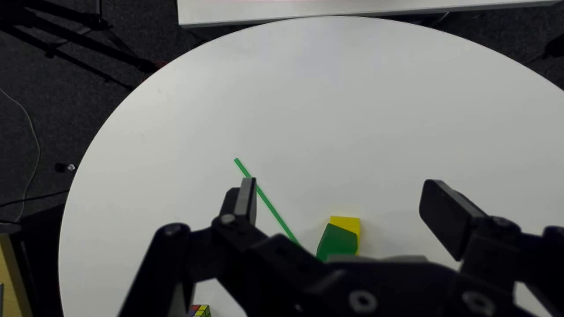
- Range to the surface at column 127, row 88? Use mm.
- It's about 1504mm away.
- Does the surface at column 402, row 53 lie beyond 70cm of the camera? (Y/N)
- N
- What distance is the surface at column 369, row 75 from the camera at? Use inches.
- The depth is 19.4in.
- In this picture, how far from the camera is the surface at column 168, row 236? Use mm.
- Estimated at 105mm.
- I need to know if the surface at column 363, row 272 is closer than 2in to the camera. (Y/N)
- N
